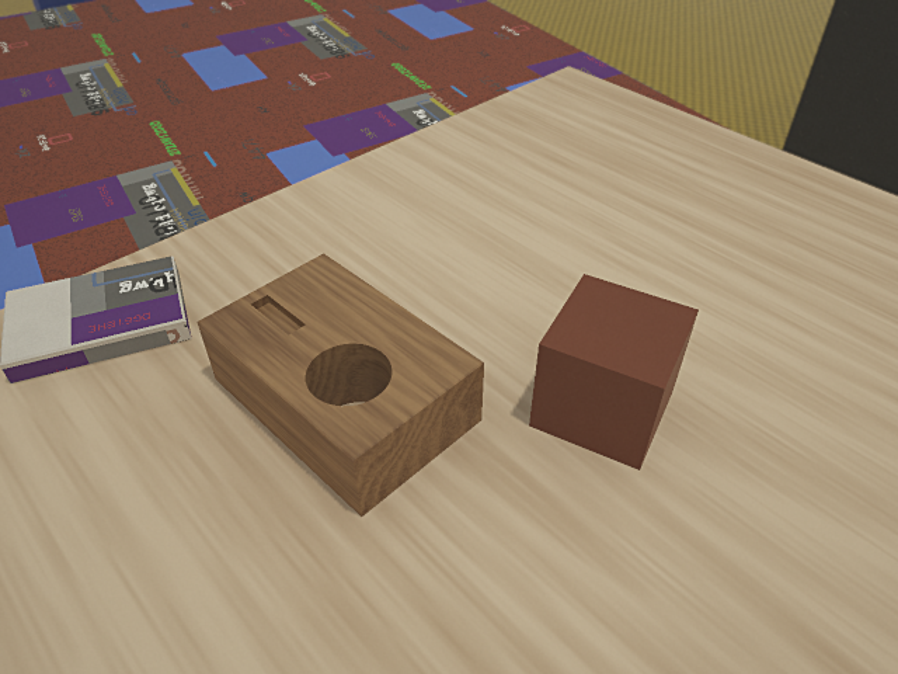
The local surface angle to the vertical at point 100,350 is 0 degrees.
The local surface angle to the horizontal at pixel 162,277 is 0 degrees.
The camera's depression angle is 43 degrees.
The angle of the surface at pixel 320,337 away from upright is 90 degrees.
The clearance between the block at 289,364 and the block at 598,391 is 0.017 m.
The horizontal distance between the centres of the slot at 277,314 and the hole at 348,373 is 0.040 m.
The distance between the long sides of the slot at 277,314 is 0.007 m.
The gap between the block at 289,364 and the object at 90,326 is 0.026 m.
